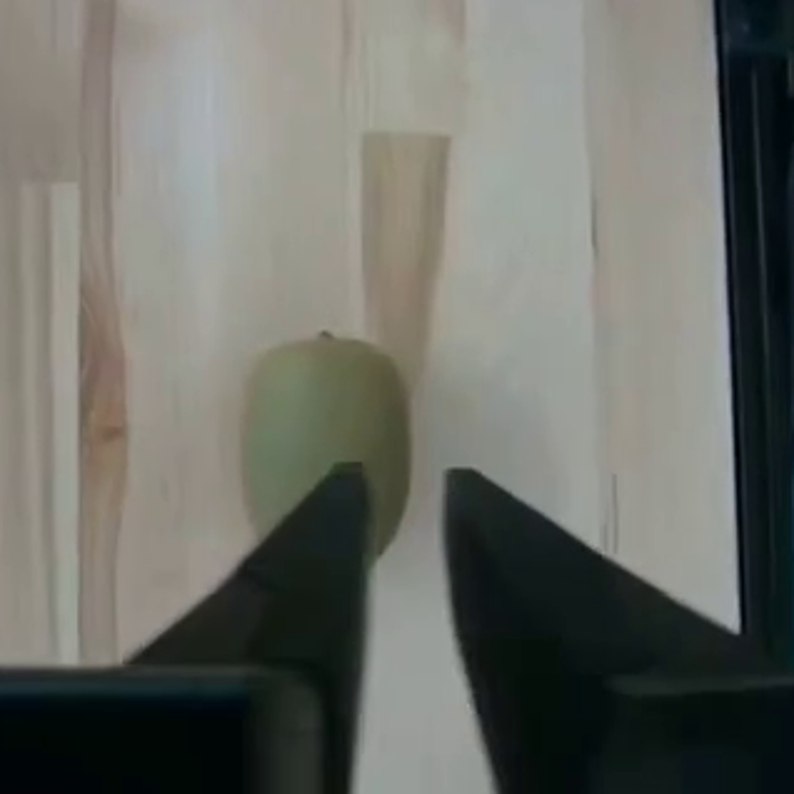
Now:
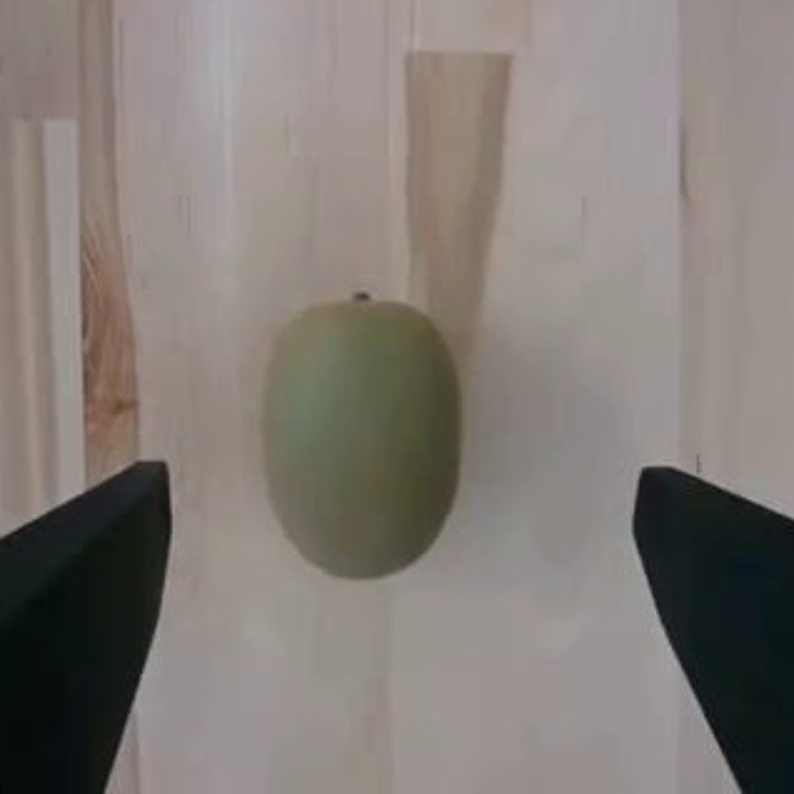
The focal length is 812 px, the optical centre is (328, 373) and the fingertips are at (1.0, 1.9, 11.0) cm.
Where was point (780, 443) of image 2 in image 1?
[682, 467]
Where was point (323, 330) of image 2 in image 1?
[292, 363]
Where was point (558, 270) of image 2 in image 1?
[490, 314]
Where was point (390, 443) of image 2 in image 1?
[351, 455]
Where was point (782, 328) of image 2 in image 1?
[680, 367]
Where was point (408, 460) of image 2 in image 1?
[366, 470]
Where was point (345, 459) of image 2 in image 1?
[313, 469]
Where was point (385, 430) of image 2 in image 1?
[347, 445]
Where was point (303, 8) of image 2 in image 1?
[274, 93]
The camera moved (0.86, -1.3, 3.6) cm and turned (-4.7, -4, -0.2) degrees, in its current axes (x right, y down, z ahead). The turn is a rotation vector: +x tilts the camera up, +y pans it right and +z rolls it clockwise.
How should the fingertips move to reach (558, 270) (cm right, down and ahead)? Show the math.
Same point in image 1: (490, 314)
Lens distortion: small
Without the rotation = (490, 314) rotated by (4.7, 4, 0.2) degrees = (552, 246)
Parallax in y = 246 − 270 = -24 px
Pixels from centre = 246 − 373 = -127 px
Depth = (focal length × move down − pixels from centre × move ahead) / parallax = (812 × (-1.3) − (-127) × 3.6) / (-24) = (-1055.6 − (-457.2)) / (-24) = -598.4 / (-24) = 24.9 cm
Right of the camera = (x − centre x) × depth / focal length = (558 − 328) × 24.9 / 812 = 7.1 cm
Down from the camera = (y − centre y) × depth / focal length = (270 − 373) × 24.9 / 812 = -3.2 cm
Offset = (right, down, depth) − fingertips = (7.1, -3.2, 24.9) − (1.0, 1.9, 11.0) = (6.1, -5.1, 13.9) cm
Between the fingers? no
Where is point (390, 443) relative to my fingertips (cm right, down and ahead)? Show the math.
Same point in image 1: (351, 455)
Lens distortion: small
Without the rotation = (351, 455) rotated by (4.7, 4, 0.2) degrees = (408, 388)
Parallax in y = 388 − 443 = -55 px
Pixels from centre = 388 − 373 = 15 px
Depth = (focal length × move down − pixels from centre × move ahead) / parallax = (812 × (-1.3) − 15 × 3.6) / (-55) = (-1055.6 − 54) / (-55) = -1109.6 / (-55) = 20.2 cm
Right of the camera = (x − centre x) × depth / focal length = (390 − 328) × 20.2 / 812 = 1.5 cm
Down from the camera = (y − centre y) × depth / focal length = (443 − 373) × 20.2 / 812 = 1.7 cm
Offset = (right, down, depth) − fingertips = (1.5, 1.7, 20.2) − (1.0, 1.9, 11.0) = (0.5, -0.2, 9.2) cm
Between the fingers? no
